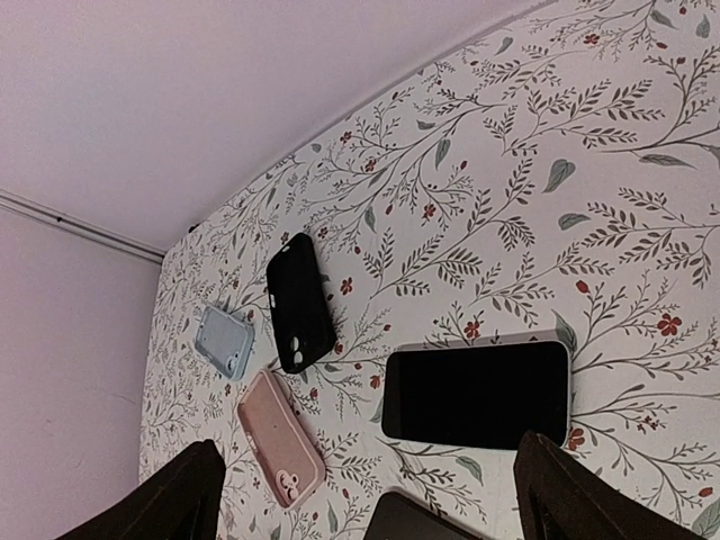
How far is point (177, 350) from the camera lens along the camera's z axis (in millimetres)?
620

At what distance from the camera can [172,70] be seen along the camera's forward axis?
0.40m

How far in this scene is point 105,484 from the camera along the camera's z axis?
2.021 ft

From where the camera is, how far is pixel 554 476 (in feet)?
0.23

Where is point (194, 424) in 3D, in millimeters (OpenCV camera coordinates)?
(-252, 235, 507)

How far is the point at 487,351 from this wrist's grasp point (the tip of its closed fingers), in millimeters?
173

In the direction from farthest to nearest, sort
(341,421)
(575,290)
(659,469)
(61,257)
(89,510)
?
1. (61,257)
2. (89,510)
3. (341,421)
4. (575,290)
5. (659,469)

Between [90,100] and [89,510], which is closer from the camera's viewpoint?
[90,100]

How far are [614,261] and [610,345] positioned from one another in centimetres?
5.4

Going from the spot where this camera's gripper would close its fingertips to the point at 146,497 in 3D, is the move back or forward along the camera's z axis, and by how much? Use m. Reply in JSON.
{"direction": "back", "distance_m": 0.032}

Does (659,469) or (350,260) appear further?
(350,260)

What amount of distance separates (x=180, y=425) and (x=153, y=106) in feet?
1.62

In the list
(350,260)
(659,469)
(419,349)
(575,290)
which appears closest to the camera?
(659,469)

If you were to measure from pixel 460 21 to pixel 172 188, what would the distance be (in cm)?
55.1

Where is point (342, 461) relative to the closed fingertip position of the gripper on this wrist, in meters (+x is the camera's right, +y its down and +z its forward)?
(-0.019, 0.118, 0.215)

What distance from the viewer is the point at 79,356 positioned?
671 millimetres

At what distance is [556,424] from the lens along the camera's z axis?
0.643 feet

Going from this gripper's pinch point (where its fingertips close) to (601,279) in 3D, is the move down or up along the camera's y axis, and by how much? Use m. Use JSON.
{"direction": "up", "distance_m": 0.045}

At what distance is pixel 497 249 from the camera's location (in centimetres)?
27.2

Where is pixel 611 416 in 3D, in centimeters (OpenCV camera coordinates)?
(14.8, 8.8, 18.3)

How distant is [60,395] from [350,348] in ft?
2.34

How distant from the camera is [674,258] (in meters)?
0.18

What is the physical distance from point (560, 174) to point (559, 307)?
9.9 centimetres

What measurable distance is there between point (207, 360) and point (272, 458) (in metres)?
0.21

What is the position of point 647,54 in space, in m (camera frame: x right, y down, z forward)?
(0.228, -0.171, 0.215)

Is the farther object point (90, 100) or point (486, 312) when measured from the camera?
point (90, 100)

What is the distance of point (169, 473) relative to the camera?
0.236 ft
